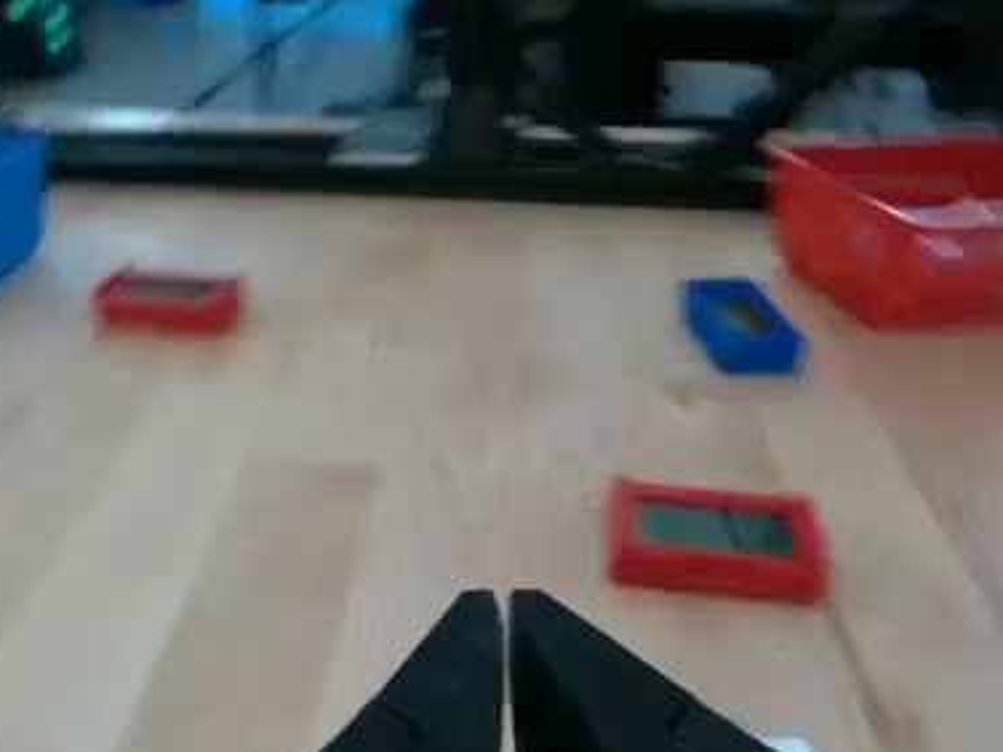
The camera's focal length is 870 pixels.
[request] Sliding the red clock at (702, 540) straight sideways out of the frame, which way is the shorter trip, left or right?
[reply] Right
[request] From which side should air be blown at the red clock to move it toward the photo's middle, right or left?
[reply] Right
